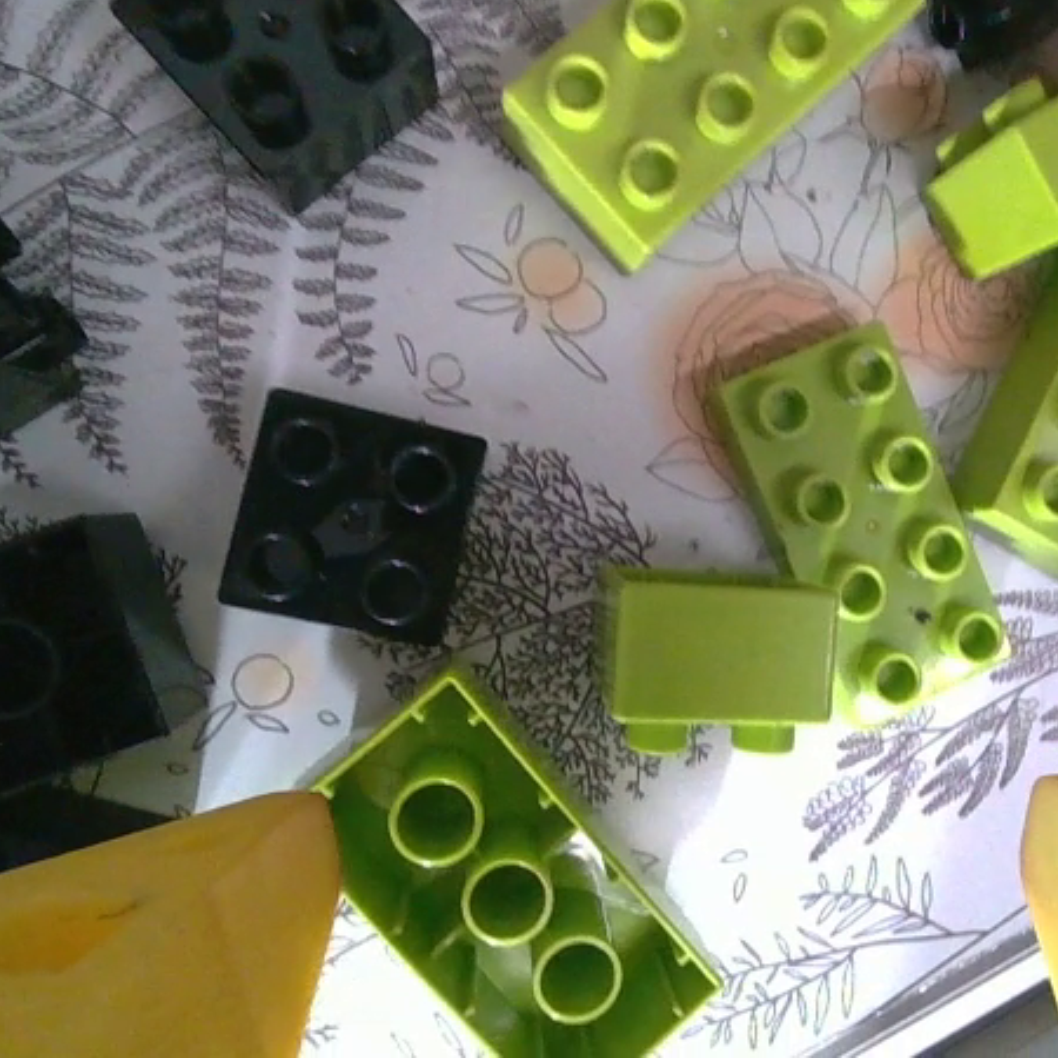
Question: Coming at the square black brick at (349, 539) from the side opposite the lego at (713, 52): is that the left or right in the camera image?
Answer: Left.

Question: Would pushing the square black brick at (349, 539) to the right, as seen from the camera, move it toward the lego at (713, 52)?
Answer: Yes.

